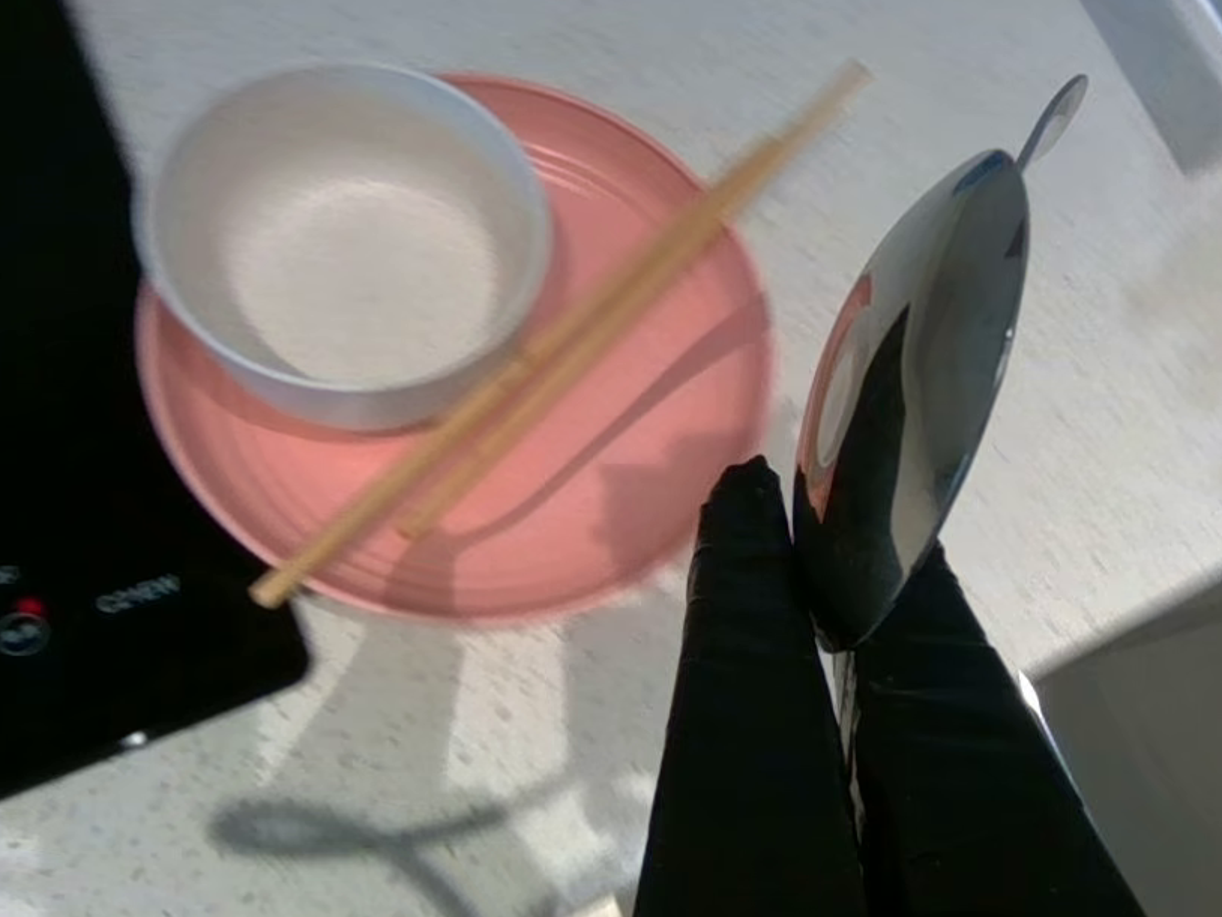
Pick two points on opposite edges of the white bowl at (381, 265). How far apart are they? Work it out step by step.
Physical size ≈ 12.1 cm
Edges: (225, 96), (485, 377)
Apparent size = √((485 − 225)² + (377 − 96)²) = 383 px
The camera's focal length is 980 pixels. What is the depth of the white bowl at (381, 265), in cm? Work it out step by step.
Distance from the camera = focal length × physical size / apparent size = 980 × 12.1 / 383 = 31.0 cm
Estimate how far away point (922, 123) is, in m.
0.448
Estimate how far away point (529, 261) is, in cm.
32.4
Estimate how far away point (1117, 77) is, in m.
0.485
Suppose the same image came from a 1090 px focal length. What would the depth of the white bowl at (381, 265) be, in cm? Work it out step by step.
Distance from the camera = focal length × physical size / apparent size = 1090 × 12.1 / 383 = 34.4 cm
